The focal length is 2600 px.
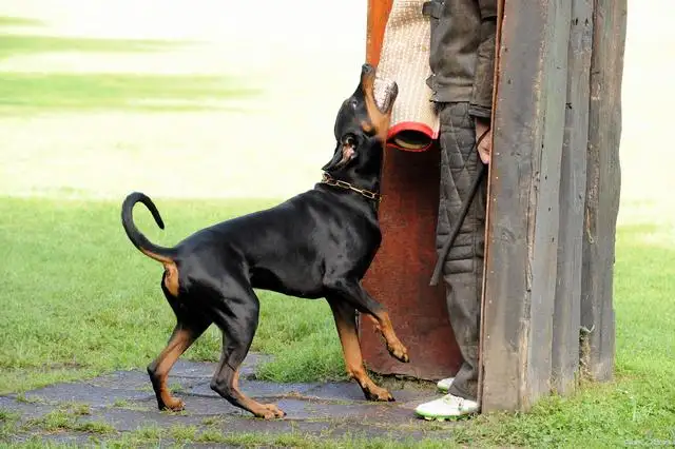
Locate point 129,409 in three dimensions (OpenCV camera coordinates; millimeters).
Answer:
(-942, 837, 11758)

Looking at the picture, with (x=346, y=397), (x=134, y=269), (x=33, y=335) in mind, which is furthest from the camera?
(x=134, y=269)

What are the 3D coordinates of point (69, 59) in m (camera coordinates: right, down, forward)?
(-5.74, -3.53, 55.62)

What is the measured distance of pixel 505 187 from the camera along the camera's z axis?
1077 centimetres

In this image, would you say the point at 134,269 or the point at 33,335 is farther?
the point at 134,269

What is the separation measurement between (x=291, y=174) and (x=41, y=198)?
5041 mm

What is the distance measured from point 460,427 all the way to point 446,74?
5.35 ft

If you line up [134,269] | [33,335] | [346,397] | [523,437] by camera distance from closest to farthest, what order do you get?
1. [523,437]
2. [346,397]
3. [33,335]
4. [134,269]

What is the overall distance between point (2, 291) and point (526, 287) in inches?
297

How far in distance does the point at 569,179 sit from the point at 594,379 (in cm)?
121

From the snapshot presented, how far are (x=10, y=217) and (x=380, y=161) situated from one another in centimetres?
1241

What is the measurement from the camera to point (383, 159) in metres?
12.5

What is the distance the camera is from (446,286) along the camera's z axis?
11781 millimetres

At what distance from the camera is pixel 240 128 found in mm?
38875

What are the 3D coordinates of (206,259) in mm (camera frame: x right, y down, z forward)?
(-564, 152, 11164)

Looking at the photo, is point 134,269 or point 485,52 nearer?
point 485,52

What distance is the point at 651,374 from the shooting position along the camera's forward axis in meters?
12.6

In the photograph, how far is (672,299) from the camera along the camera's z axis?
1761 cm

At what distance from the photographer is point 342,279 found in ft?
39.0

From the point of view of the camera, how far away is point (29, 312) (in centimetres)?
1628

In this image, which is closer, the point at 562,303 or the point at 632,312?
the point at 562,303

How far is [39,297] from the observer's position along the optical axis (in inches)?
679

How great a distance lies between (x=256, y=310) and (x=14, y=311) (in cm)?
531
